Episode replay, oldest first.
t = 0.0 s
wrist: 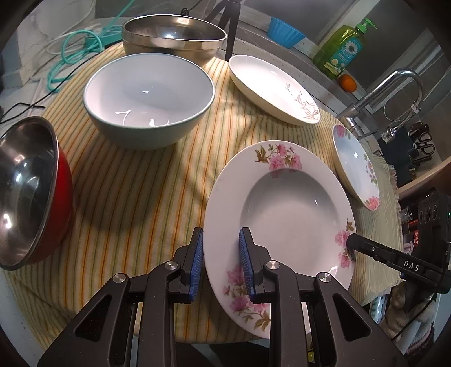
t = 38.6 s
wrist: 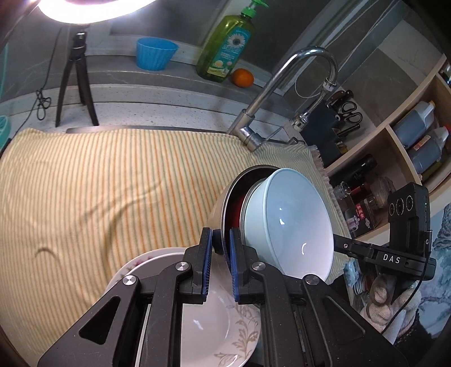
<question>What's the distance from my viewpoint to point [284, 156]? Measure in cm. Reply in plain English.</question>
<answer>It's roughly 49 centimetres from the lens.</answer>
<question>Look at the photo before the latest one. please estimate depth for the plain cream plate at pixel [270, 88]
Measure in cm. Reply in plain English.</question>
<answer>Approximately 28 centimetres.</answer>
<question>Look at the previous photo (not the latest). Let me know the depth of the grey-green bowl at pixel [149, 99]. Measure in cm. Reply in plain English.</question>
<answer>It's 15 centimetres away.</answer>
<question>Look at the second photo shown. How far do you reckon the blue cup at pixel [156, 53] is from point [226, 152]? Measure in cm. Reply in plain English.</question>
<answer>It's about 29 centimetres.</answer>
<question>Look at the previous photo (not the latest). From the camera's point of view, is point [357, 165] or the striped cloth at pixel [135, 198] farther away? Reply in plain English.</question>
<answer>The farther one is point [357, 165].</answer>
